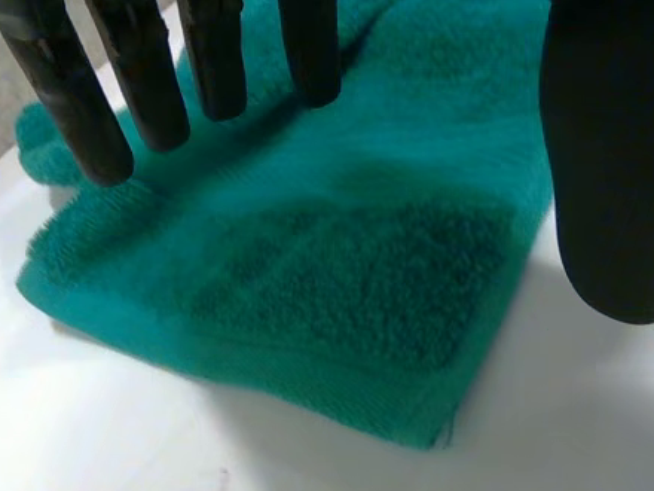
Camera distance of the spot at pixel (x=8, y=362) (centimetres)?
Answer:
24.4
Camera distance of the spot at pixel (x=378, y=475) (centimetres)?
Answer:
12.2
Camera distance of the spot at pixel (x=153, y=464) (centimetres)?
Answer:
15.6
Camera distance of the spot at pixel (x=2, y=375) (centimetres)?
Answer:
23.9
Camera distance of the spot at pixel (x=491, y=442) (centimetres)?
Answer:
11.6
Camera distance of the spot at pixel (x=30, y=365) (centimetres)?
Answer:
23.1
